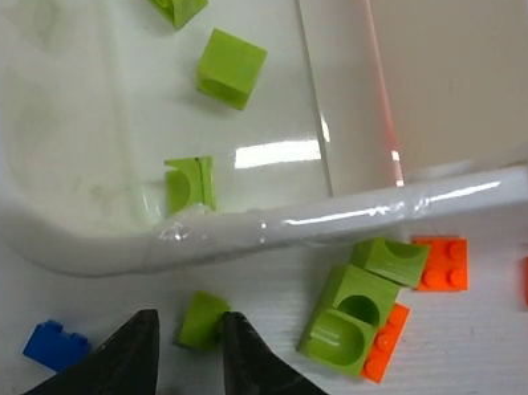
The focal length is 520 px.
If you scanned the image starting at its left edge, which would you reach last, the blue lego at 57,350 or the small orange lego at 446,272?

The small orange lego.

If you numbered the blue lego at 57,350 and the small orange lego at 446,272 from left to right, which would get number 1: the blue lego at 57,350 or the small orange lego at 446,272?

The blue lego.

